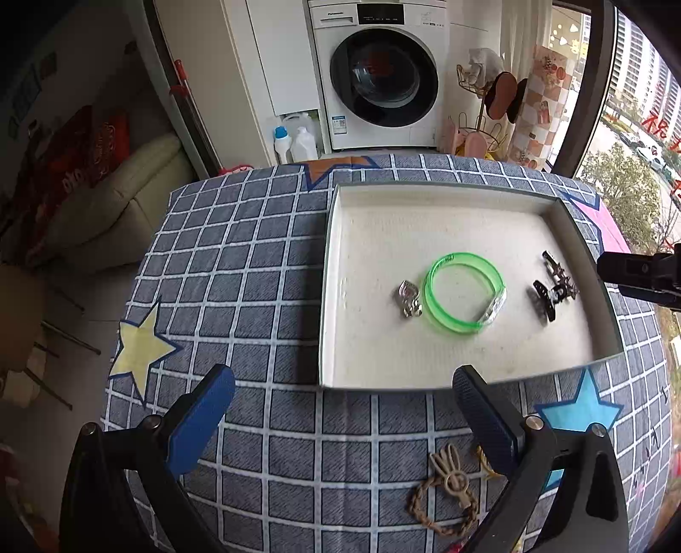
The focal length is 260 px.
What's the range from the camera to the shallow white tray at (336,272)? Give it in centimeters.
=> 24.6 centimeters
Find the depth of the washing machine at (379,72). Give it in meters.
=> 0.815 meters
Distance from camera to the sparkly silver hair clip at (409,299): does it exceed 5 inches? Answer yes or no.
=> yes
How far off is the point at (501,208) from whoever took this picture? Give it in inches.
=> 10.6 inches
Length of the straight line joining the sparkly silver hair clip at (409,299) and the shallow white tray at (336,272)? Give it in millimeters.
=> 72 millimeters
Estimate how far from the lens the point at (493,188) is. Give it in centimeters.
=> 25.0 centimeters
